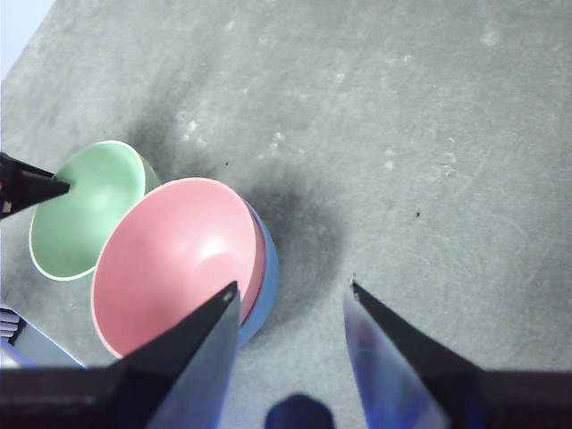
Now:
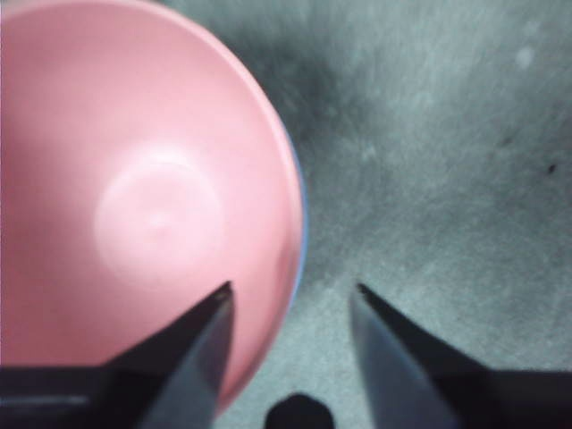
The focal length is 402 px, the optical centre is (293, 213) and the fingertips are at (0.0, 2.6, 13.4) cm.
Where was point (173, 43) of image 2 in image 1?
[214, 193]
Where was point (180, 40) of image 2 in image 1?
[215, 190]
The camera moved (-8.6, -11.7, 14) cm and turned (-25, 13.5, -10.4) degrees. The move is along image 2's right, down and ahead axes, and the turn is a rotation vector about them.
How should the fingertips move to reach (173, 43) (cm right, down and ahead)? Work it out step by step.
Match in image 1: (214, 193)
Lens distortion: small
With the camera's turn undone = (214, 193) rotated by (25, -13.5, 10.4) degrees = (112, -38)
Disparity in y = -38 - 43 = -81 px
Pixels from centre = -38 - 213 = -251 px
Depth = (focal length * move down - pixels from centre * move ahead) / disparity = (402 * (-11.7) - (-251) * 14) / (-81) = (-4703.4 - (-3514)) / (-81) = -1189.4 / (-81) = 14.7 cm
Right of the camera = (x - centre x) * depth / focal length = (173 - 293) * 14.7 / 402 = -4.4 cm
Down from the camera = (y - centre y) * depth / focal length = (43 - 213) * 14.7 / 402 = -6.2 cm
Offset = (right, down, depth) - fingertips = (-4.4, -6.2, 14.7) - (0.0, 2.6, 13.4) = (-4.4, -8.8, 1.3) cm
Between the fingers? no
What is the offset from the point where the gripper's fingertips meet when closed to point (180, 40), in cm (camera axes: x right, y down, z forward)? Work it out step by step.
Match in image 1: (215, 190)
Lens distortion: small
With the camera's turn undone = (215, 190) rotated by (25, -13.5, 10.4) degrees = (114, -42)
Disparity in y = -42 - 40 = -82 px
Pixels from centre = -42 - 213 = -255 px
Depth = (focal length * move down - pixels from centre * move ahead) / disparity = (402 * (-11.7) - (-255) * 14) / (-82) = (-4703.4 - (-3570)) / (-82) = -1133.4 / (-82) = 13.8 cm
Right of the camera = (x - centre x) * depth / focal length = (180 - 293) * 13.8 / 402 = -3.9 cm
Down from the camera = (y - centre y) * depth / focal length = (40 - 213) * 13.8 / 402 = -5.9 cm
Offset = (right, down, depth) - fingertips = (-3.9, -5.9, 13.8) - (0.0, 2.6, 13.4) = (-3.9, -8.5, 0.4) cm
Between the fingers? no
